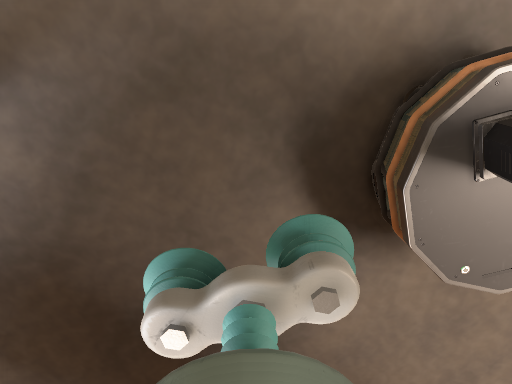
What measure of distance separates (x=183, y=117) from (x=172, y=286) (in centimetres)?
85.1

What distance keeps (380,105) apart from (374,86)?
5.4cm

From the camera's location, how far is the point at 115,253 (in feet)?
3.485

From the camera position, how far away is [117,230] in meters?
1.033

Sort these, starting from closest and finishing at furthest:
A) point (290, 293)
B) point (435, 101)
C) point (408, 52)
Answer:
1. point (290, 293)
2. point (435, 101)
3. point (408, 52)

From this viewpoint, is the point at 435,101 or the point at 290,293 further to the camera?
the point at 435,101

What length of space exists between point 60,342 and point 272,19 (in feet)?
4.002

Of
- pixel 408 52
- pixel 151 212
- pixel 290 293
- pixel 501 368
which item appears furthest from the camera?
pixel 501 368

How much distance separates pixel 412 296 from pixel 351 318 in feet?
0.710

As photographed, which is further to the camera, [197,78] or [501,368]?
[501,368]

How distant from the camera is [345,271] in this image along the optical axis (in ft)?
0.339

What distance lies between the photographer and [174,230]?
40.96 inches

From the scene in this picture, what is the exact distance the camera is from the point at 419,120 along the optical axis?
0.763m

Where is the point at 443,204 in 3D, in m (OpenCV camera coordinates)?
(0.410, 0.027, 0.756)

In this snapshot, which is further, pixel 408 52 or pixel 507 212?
pixel 408 52

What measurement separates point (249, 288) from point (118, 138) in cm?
92.2

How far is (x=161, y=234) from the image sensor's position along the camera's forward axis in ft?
3.425

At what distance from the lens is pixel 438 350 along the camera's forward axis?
1261 mm

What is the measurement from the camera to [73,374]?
1239 millimetres

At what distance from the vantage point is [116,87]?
0.883m

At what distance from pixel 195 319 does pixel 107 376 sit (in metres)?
1.401

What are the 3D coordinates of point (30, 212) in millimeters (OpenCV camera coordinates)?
(-652, 59, 1002)

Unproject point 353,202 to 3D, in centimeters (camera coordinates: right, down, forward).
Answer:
(28.9, 3.1, 102.8)
